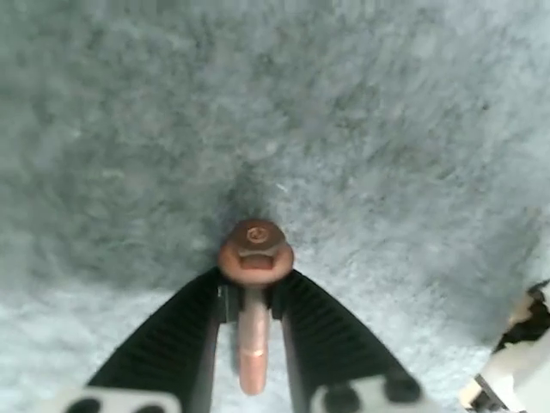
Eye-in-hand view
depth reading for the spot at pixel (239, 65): 9 centimeters
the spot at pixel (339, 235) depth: 13 centimeters
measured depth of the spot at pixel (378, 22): 9 centimeters
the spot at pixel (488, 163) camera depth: 13 centimeters
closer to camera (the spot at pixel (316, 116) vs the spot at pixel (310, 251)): the spot at pixel (316, 116)
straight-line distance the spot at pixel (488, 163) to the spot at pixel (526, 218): 4 centimeters
